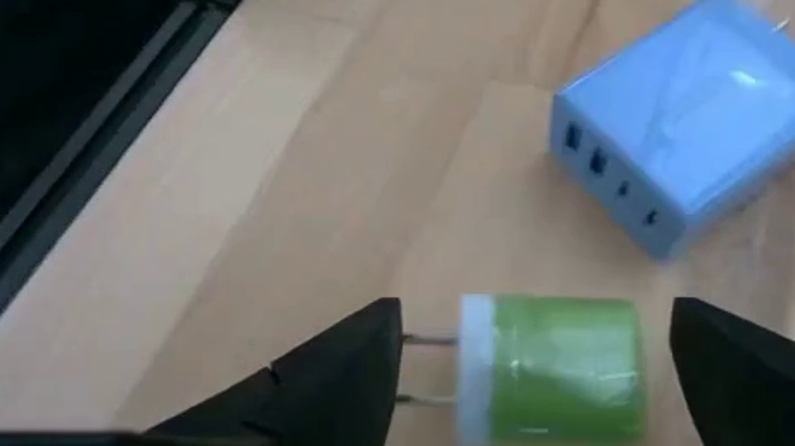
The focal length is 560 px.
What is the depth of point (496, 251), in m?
0.142
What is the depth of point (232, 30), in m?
0.180
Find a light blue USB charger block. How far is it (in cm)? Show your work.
Position in the image: (695, 111)
Opposite edges: (593, 195), (786, 33)
Size in the image = √((786 − 593)² + (195 − 33)²) = 252 px
Real size ≈ 6.0 cm
Depth = focal length × real size / size in the image = 560 × 6.0 / 252 = 13.3 cm
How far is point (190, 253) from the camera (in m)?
0.146
